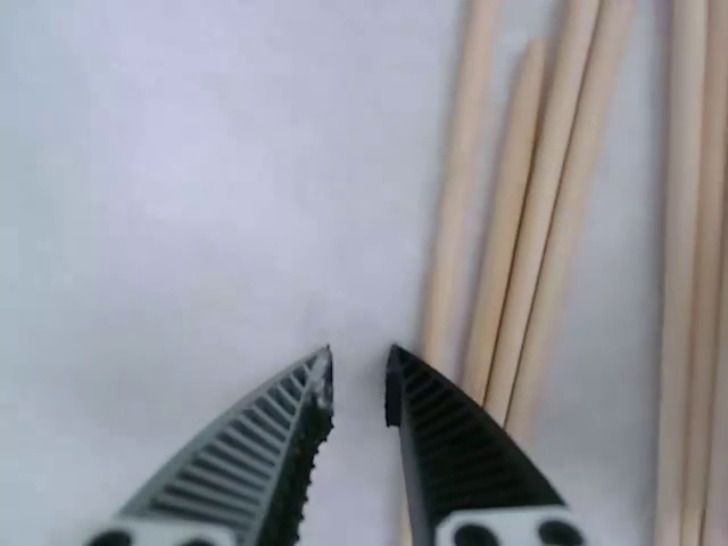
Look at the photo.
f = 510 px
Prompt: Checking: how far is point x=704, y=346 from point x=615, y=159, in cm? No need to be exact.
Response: roughly 5 cm

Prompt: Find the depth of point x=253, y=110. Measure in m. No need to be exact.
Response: roughly 0.12 m

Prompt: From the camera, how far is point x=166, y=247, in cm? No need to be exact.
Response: roughly 13 cm

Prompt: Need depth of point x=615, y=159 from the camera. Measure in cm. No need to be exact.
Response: roughly 12 cm

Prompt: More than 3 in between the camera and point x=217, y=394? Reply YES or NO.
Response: YES

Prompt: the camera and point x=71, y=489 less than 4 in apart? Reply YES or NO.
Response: NO

